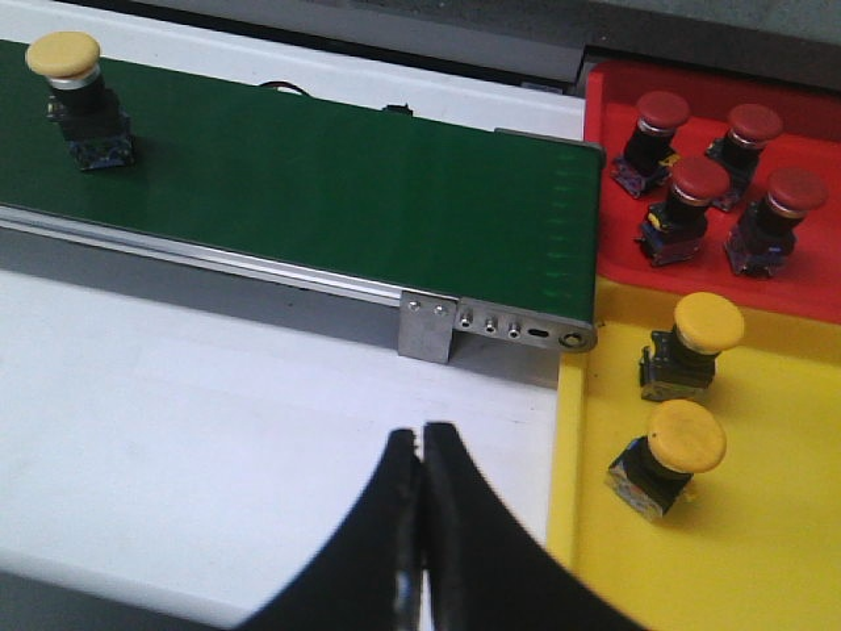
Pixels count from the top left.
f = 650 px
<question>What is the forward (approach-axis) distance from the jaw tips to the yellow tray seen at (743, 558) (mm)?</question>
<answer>192 mm forward.</answer>
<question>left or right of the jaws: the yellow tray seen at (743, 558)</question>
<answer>It's right for the yellow tray seen at (743, 558).</answer>
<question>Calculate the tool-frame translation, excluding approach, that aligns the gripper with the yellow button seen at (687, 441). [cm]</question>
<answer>Move the gripper 12.8 cm to the right and 10.5 cm down.</answer>
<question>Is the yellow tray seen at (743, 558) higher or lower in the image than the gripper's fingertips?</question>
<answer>In the image, the yellow tray seen at (743, 558) appears lower than the gripper's fingertips.</answer>
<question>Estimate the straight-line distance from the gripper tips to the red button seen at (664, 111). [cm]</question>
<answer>That's about 42.6 cm.</answer>
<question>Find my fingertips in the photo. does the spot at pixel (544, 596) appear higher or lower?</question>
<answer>The spot at pixel (544, 596) is lower in the photo.</answer>
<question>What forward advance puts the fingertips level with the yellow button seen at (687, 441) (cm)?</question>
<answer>Around 17.7 cm forward.</answer>
